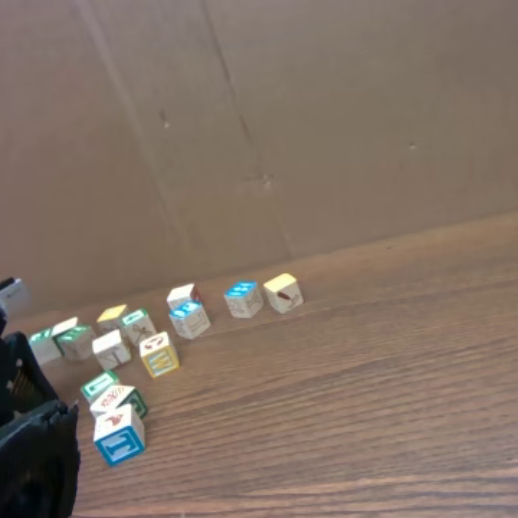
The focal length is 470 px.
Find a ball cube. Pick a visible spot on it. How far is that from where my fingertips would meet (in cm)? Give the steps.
Where the fingertips would meet: at (325, 428), depth ~ 9.5 cm
Ball cube: at (242, 295), depth ~ 52.7 cm
Ahead = object depth - fingertip depth = 52.7 - 9.5 = 43.2 cm
Right of the fingertips ~ -9.5 cm
Down from the fingertips ~ 0.9 cm
Straight-line distance = sqrt(ahead**2 + right**2 + down**2) = sqrt(43.2**2 + (-9.5)**2 + 0.9**2) = 44.2 cm
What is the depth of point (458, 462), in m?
0.293
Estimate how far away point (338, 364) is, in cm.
41.5
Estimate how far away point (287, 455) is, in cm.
33.8
